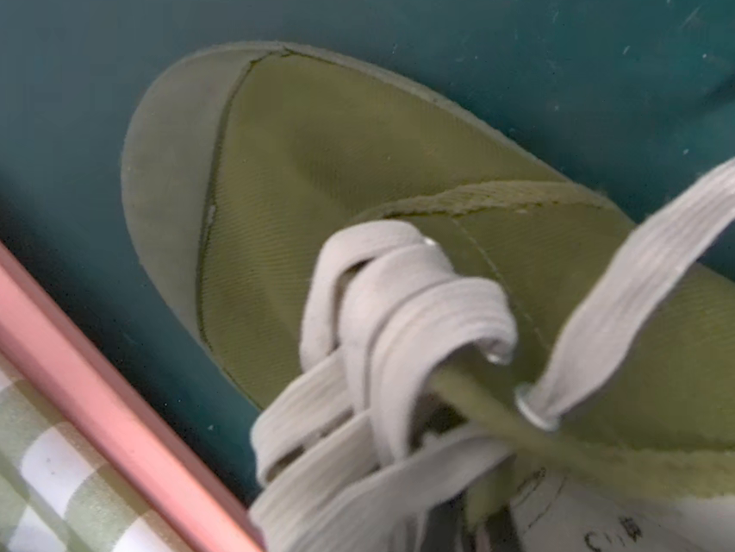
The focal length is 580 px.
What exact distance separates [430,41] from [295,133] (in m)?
0.047

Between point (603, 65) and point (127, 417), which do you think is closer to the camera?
point (603, 65)

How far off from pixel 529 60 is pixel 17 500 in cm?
25.3

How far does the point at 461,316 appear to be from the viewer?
0.085 meters

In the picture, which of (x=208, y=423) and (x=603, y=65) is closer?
(x=603, y=65)

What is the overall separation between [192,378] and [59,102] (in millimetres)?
110

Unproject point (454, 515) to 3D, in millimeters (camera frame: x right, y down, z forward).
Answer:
(14, 34, 92)

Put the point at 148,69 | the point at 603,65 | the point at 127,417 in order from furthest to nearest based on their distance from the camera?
the point at 127,417 > the point at 148,69 > the point at 603,65

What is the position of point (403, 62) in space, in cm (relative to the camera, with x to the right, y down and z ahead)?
(1.2, -6.1, 17.0)

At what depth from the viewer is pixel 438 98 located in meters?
0.151

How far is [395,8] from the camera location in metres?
0.168

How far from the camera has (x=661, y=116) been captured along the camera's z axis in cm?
13.9

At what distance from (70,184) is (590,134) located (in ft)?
0.643

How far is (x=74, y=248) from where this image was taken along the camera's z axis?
0.814 feet

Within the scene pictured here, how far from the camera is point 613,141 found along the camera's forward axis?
0.146 metres

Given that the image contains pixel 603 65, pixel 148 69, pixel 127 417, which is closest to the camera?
pixel 603 65

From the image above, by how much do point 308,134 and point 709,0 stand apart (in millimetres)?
110

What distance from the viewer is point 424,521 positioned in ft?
0.305

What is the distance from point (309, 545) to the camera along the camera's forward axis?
0.087 meters

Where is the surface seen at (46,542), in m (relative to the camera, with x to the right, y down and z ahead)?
(-0.120, 0.094, 0.264)

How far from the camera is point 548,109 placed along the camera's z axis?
153mm

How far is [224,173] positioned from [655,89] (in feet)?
0.407
